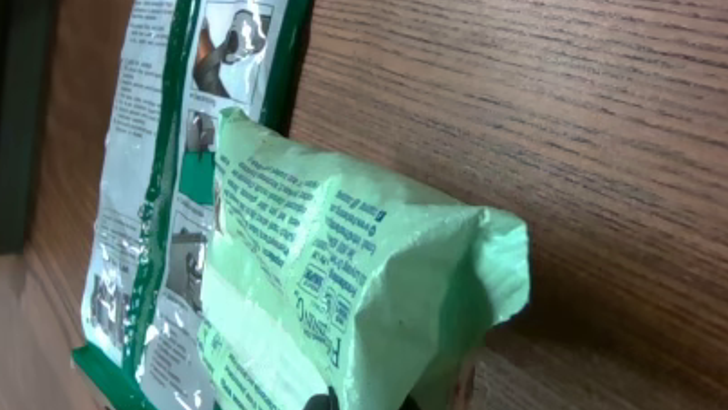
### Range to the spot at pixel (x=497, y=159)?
Approximately 16.3 centimetres.

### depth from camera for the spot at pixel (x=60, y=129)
It's about 42.4 centimetres away.

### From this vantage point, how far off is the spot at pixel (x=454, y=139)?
About 17.3 centimetres.

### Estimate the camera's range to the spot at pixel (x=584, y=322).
14.4 centimetres, roughly.

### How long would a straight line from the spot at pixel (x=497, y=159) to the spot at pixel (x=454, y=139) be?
About 1.6 centimetres, straight-line.

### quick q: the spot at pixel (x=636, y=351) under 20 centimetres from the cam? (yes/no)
yes

